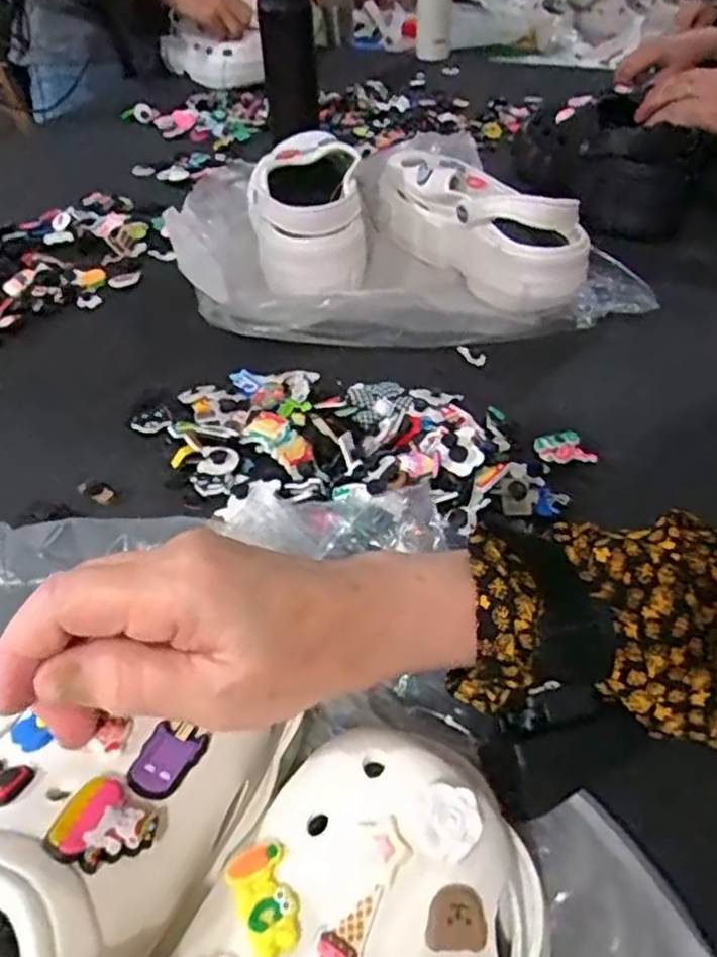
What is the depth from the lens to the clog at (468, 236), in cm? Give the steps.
Edge pixels: (379, 196), (587, 269)
True size across the view ≈ 21.2 cm
Size in the image = √((587 - 379)² + (269 - 196)²) = 220 px
Focal length ≈ 700 px
Distance from the camera = focal length · true size / size in the image = 700 · 21.2 / 220 = 67.5 cm
